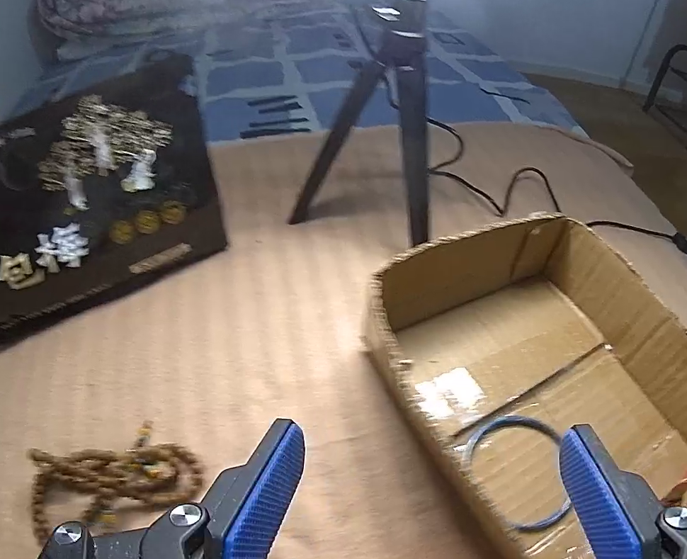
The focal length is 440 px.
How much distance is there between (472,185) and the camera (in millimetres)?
406

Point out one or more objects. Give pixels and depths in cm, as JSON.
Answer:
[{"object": "black printed bag", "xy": [73, 223], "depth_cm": 26.2}, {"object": "tripod", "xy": [413, 128], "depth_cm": 28.0}]

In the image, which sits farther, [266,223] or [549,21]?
[549,21]

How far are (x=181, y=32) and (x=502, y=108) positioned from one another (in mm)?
712

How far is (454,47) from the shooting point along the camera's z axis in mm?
768

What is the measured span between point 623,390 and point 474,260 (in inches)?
5.51

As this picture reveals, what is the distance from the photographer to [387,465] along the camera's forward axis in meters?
0.23

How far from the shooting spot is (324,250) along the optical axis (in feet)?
1.12

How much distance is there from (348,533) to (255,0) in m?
1.00

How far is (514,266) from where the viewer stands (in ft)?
0.97

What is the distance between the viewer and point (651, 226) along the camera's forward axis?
0.39m

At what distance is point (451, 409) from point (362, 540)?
92 millimetres

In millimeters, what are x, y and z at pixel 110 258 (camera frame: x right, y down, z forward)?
(-170, -18, 283)

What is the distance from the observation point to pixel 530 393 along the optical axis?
0.812 ft

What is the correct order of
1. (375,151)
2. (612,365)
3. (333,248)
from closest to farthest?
1. (612,365)
2. (333,248)
3. (375,151)

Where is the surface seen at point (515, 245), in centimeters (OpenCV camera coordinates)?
(11.7, -2.5, 28.3)

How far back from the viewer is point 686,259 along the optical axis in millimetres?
355

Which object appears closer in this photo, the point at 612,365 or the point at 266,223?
the point at 612,365
